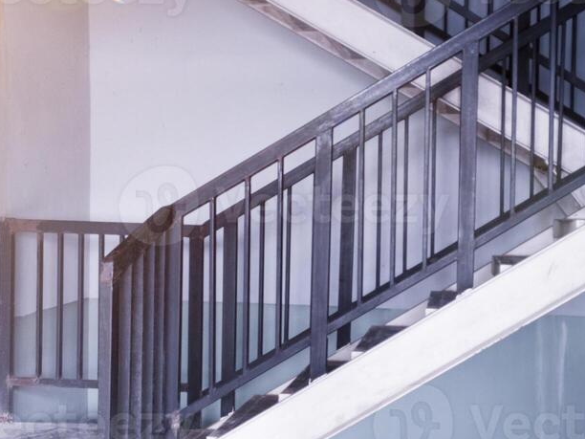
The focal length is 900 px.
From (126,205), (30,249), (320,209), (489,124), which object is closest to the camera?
(320,209)

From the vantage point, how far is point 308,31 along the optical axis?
487 cm

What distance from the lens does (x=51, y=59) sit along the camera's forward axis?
538 cm

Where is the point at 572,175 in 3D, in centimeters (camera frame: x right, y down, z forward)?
(109, -17, 344)

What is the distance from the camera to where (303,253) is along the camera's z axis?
5879mm

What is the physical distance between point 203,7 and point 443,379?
2821 mm

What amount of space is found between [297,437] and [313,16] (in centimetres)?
195

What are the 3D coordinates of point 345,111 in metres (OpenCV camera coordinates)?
(0.20, -0.41, 3.41)

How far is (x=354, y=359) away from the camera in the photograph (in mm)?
3450

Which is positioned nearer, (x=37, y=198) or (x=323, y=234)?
(x=323, y=234)

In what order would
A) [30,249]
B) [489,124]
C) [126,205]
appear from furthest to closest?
1. [126,205]
2. [30,249]
3. [489,124]

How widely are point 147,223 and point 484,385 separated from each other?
118 inches

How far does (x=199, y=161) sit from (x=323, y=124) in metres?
2.61

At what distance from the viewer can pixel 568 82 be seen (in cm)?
505

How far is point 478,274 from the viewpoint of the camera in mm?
4450

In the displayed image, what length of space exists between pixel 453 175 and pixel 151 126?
1963mm

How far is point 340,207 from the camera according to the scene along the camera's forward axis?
513 centimetres

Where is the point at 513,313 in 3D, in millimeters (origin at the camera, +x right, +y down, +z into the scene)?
(846, 358, 3369)

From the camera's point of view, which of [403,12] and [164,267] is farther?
[403,12]

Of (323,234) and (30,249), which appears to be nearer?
(323,234)

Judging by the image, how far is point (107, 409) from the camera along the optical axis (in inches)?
125

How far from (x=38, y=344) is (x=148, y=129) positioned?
1.79m

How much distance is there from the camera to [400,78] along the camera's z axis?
3357 millimetres
